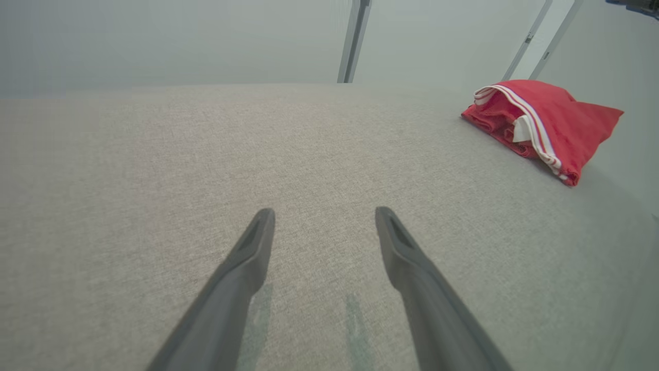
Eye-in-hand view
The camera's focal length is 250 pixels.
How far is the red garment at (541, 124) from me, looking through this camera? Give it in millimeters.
308 millimeters.
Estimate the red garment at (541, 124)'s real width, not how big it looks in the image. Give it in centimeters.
15.4 centimeters.
